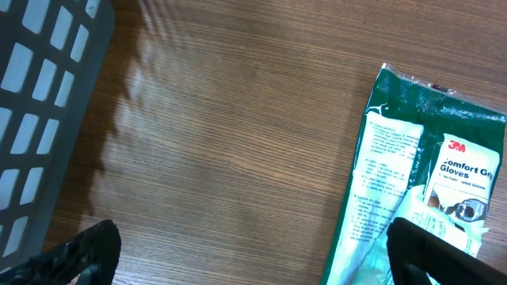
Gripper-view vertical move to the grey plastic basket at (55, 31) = up
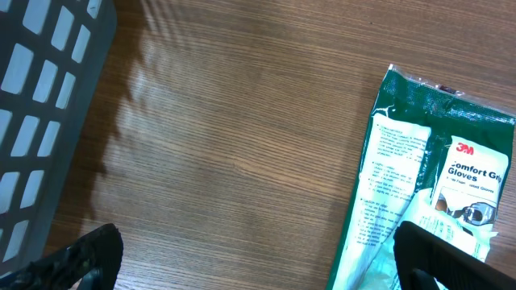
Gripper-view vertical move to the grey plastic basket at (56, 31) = up
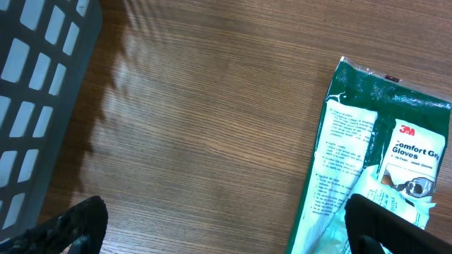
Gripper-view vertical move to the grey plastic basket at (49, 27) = up
